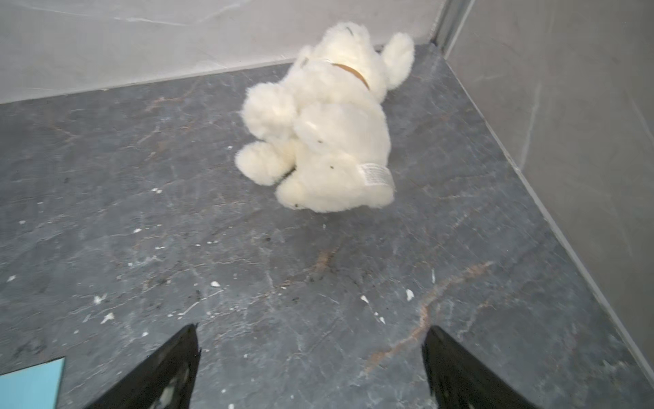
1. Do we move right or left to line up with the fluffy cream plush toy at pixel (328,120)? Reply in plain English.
Relative to the end effector, the fluffy cream plush toy at pixel (328,120) falls on the right.
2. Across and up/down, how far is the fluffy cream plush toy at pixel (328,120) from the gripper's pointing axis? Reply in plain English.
The in-plane displacement from the gripper axis to the fluffy cream plush toy at pixel (328,120) amounts to 0.6 inches to the right and 2.4 inches up.
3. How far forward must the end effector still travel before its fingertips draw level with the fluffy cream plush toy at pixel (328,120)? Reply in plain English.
Along the tool axis, the fluffy cream plush toy at pixel (328,120) sits beyond the tool tip by 5.3 inches.
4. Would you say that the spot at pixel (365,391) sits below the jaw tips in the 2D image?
Yes.
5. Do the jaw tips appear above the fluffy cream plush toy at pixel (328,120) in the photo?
No.
